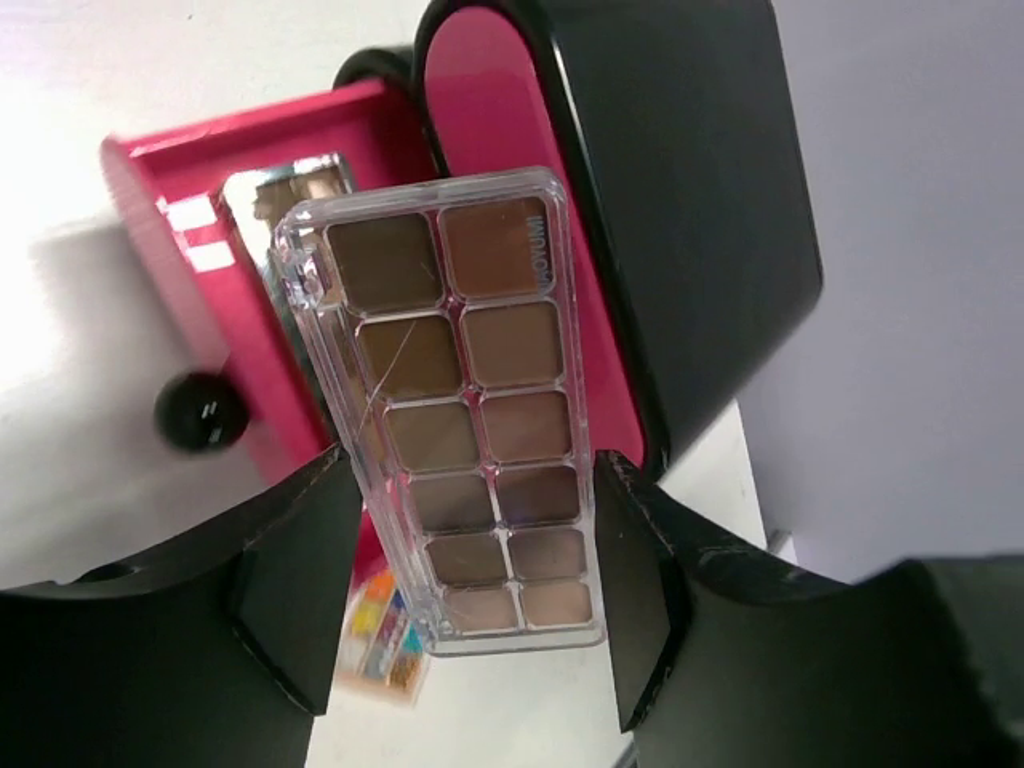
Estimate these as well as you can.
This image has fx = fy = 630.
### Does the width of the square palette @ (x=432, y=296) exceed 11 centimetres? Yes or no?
No.

